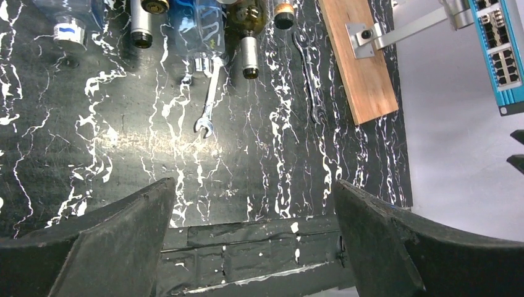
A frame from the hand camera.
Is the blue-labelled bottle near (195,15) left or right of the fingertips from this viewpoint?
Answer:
left
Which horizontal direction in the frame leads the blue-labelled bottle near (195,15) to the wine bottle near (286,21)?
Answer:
right
